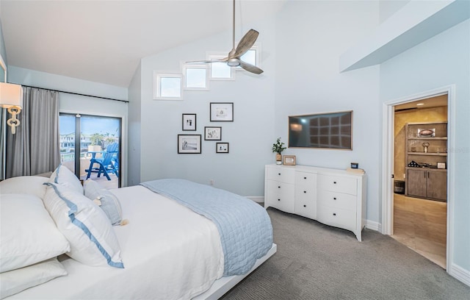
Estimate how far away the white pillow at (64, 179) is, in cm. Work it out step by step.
Edge pixels: (50, 176), (83, 190)
True span ≈ 32.1 cm
Apparent span = √((83 − 50)² + (190 − 176)²) = 36 px
Focal length ≈ 190 px
Depth = focal length × true span ÷ apparent span = 190 × 32.1 ÷ 36 = 169.4 cm
